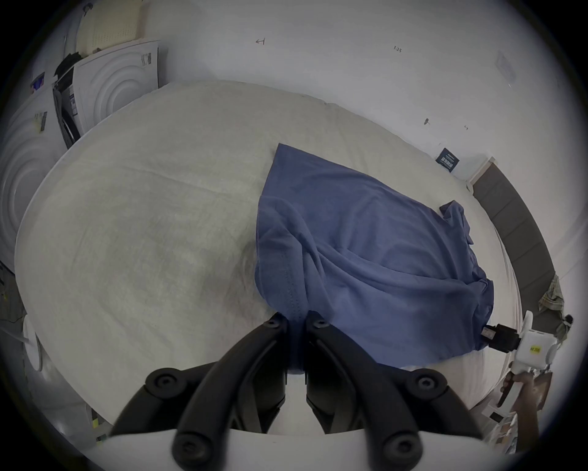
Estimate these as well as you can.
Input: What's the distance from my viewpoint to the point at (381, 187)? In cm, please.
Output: Approximately 30.7 cm
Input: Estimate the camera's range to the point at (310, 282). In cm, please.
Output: Approximately 14.9 cm
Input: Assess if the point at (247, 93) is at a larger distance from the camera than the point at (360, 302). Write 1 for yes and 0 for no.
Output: 1
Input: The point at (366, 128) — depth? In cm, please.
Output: Approximately 58.2 cm
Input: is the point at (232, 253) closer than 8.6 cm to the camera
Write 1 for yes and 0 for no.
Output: 0
